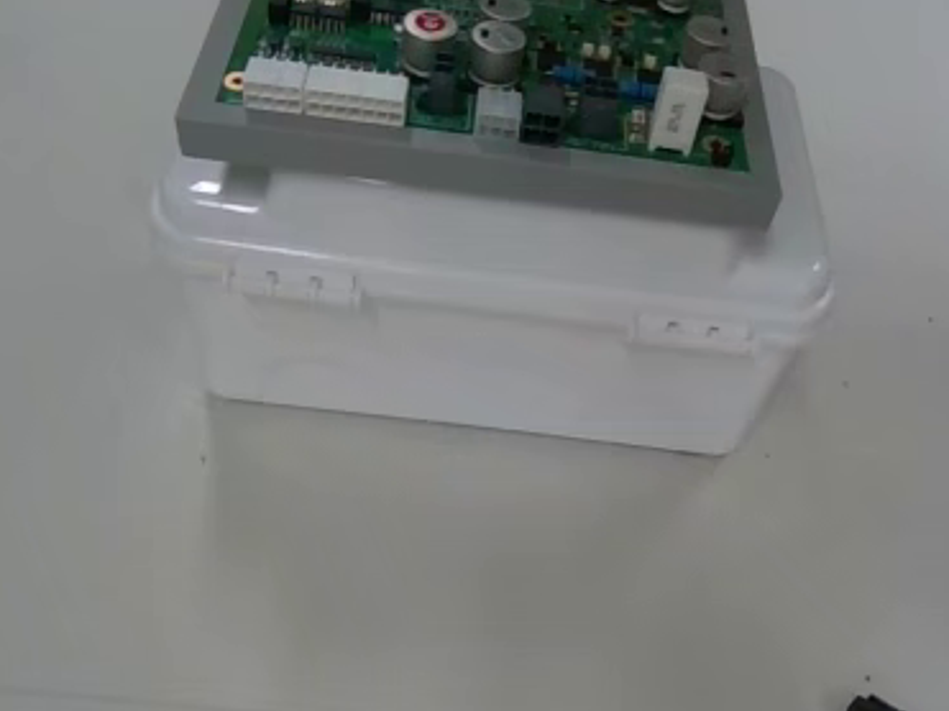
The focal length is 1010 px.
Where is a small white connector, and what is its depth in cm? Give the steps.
Pixel: (326, 88)
Edge pixels: (305, 88), (404, 101)
Size in the image = √((404 − 305)² + (101 − 88)²) = 100 px
Physical size ≈ 3.1 cm
Depth = focal length × physical size ÷ size in the image = 1010 × 3.1 ÷ 100 = 31.3 cm
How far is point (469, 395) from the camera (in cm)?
41.9
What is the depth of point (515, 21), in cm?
33.9
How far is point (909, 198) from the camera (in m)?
0.587
